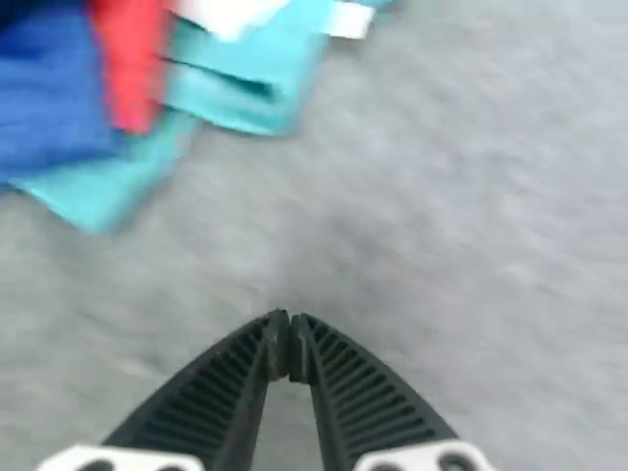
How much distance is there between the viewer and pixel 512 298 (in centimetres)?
20.1

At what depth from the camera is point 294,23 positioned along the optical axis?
0.586ft

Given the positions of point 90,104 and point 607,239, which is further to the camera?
point 607,239

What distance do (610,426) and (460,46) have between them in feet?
0.65

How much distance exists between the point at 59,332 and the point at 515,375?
177 millimetres

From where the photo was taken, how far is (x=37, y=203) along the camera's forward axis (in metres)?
0.13

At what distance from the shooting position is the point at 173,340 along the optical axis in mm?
138

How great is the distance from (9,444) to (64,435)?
0.01m

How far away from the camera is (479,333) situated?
0.19m

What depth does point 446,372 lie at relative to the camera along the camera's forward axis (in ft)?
0.59

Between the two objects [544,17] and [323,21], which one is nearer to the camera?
[323,21]

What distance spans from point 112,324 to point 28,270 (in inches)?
1.08

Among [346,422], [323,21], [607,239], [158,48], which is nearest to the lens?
[346,422]

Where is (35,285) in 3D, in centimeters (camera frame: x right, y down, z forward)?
(-8.1, 1.4, 12.6)

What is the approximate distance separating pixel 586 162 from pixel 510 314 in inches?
4.07

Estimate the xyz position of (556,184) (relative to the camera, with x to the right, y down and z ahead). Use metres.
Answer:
(0.120, -0.026, 0.227)

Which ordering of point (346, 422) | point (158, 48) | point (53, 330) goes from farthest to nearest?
point (158, 48)
point (53, 330)
point (346, 422)

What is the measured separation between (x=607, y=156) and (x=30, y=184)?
275 millimetres

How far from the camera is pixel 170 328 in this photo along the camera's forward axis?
139mm

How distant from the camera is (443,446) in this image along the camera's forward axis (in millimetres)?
74

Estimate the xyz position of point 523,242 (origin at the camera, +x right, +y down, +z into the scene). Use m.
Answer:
(0.096, 0.003, 0.210)

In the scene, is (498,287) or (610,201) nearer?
(498,287)

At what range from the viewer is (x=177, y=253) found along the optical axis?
14.3 centimetres
